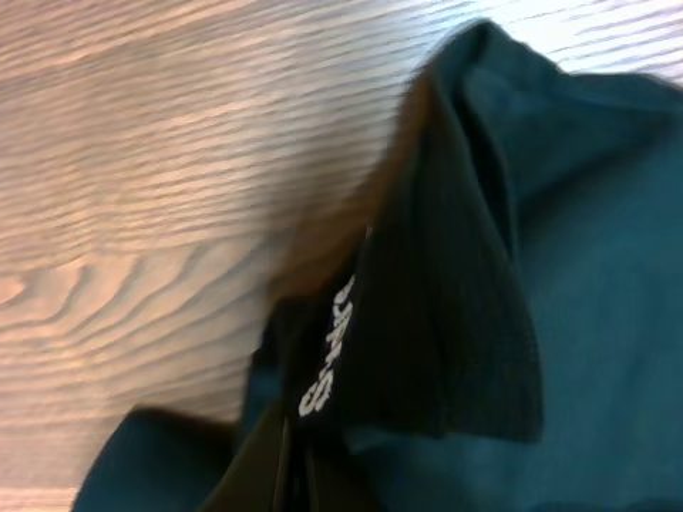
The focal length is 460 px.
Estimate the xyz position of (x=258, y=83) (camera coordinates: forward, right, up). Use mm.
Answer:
(185, -34, 70)

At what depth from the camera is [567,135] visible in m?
0.177

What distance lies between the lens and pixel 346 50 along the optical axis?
179 mm

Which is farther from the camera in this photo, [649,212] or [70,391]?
[70,391]

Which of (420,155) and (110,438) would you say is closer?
(420,155)

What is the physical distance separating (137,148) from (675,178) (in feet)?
0.685

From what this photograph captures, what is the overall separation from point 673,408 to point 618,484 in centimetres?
3.9

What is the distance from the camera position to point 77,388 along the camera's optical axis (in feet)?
0.747

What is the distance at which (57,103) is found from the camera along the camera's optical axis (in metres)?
0.196

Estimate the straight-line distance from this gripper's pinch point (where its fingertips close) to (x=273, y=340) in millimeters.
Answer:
110

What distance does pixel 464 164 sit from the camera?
179mm

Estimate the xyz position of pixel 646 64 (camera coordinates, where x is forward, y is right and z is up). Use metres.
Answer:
(0.169, 0.105, 0.066)

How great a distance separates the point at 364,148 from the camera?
0.186 meters

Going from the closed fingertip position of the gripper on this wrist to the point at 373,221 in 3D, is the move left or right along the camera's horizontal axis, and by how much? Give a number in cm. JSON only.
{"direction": "right", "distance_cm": 2.3}

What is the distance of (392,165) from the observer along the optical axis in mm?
186

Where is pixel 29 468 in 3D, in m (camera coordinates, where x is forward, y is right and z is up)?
(0.244, -0.177, -0.121)

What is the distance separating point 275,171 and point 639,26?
139mm

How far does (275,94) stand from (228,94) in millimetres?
20

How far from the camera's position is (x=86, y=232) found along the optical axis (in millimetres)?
208

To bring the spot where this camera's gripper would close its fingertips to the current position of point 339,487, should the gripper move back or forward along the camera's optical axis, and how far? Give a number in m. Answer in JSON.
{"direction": "back", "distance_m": 0.035}

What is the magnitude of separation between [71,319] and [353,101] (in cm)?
17.1

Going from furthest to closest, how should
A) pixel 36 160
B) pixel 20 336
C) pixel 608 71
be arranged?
pixel 20 336 → pixel 36 160 → pixel 608 71

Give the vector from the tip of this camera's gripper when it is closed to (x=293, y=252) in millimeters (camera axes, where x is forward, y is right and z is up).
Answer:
(104, -11, 36)

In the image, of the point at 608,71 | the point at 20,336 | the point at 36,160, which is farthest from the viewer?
the point at 20,336

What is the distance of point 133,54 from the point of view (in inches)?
7.38

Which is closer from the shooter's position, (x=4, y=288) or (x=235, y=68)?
(x=235, y=68)

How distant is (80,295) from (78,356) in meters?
0.034
